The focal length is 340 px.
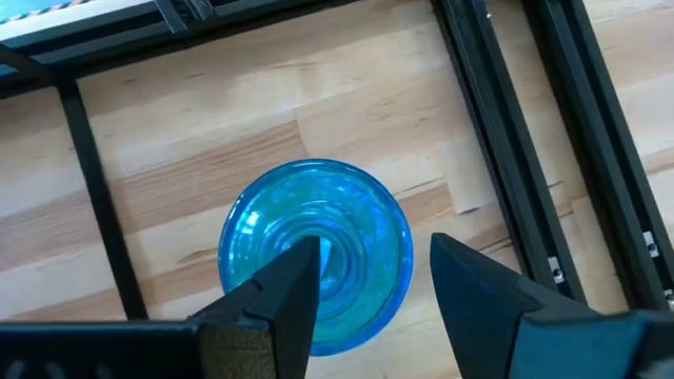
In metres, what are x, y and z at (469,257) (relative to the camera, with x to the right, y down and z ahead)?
(0.031, 0.017, 0.085)

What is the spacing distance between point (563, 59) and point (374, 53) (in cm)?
10.9

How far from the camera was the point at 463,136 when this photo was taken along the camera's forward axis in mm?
206

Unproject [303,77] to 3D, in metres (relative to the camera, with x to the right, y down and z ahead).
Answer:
(-0.024, -0.067, 0.204)

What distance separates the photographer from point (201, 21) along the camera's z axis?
18.2 centimetres

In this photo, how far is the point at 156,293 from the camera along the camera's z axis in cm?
19.3

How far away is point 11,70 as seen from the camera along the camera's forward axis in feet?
0.602

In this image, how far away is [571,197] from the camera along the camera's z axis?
20.4cm

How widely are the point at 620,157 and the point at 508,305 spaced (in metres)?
0.183

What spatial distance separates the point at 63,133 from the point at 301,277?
204 mm

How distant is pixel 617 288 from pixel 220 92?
26.4 centimetres

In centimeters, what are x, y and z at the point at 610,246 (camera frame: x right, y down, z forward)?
(15.9, 3.5, 20.1)

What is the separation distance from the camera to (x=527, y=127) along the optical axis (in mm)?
189

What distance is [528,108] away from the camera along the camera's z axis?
207mm

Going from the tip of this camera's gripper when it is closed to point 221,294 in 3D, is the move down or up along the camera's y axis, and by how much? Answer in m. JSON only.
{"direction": "down", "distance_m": 0.042}

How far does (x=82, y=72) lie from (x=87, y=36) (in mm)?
22

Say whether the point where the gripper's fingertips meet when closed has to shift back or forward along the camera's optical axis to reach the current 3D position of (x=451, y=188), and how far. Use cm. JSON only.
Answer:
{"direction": "forward", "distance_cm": 9.4}

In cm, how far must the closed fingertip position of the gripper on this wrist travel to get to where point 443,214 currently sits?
10.5

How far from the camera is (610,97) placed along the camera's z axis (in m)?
0.190

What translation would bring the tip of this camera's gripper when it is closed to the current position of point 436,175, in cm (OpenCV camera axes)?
(4.5, -2.7, 9.4)

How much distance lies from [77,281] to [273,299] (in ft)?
0.628

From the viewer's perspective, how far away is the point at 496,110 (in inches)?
7.44
